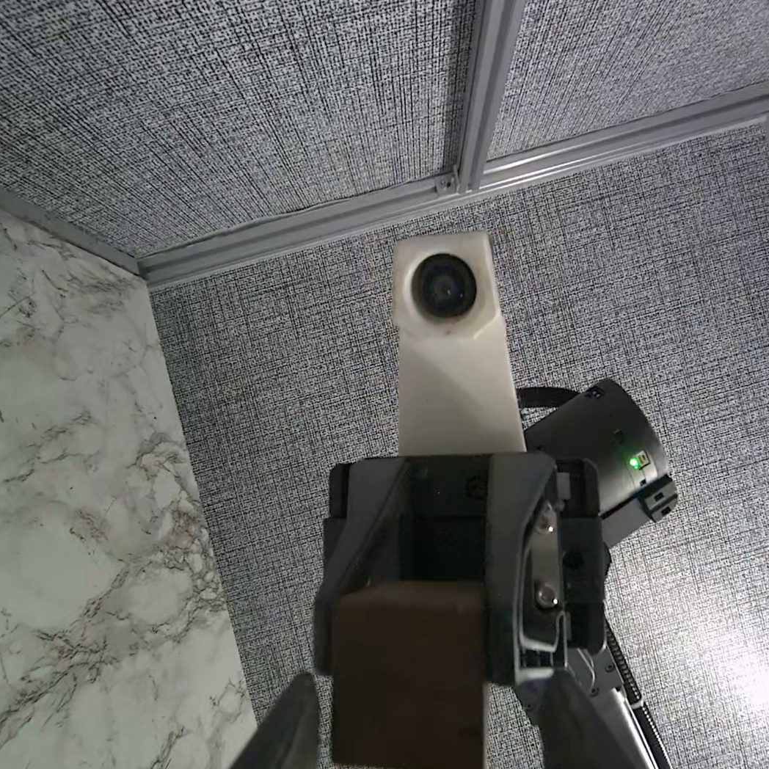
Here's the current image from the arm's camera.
<question>my fingertips and the dark brown block at [407, 704]: how far apart? Report lengths in metres. Reply in plain English.</question>
<answer>About 0.006 metres straight-line.</answer>
